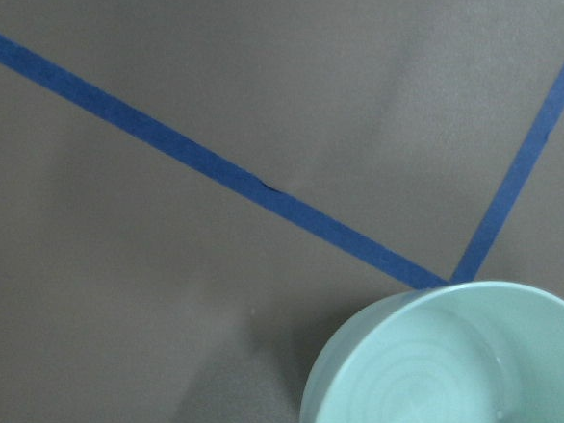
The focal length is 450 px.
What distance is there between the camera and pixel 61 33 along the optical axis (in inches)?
6.88

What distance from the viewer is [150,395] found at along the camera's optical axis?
189mm

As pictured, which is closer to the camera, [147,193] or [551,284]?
[147,193]

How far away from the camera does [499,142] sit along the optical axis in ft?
0.662

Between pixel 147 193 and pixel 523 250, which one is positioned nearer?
pixel 147 193

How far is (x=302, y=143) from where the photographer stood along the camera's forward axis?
189 mm

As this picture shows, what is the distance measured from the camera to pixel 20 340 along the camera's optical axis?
0.181 metres

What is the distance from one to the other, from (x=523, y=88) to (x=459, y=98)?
30 mm

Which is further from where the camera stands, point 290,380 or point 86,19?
point 290,380

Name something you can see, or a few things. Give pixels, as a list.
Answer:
- water (427, 403)

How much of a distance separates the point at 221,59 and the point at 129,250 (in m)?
0.087

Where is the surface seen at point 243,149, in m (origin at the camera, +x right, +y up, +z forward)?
(-0.016, 0.026, 0.186)

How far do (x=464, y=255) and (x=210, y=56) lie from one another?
141mm

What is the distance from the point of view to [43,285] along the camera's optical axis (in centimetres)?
18.0

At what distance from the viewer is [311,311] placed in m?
0.195

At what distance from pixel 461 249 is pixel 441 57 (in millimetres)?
86

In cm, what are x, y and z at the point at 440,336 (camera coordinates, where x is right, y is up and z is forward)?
(6.9, -5.5, 19.7)

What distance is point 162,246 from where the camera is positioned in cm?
18.4
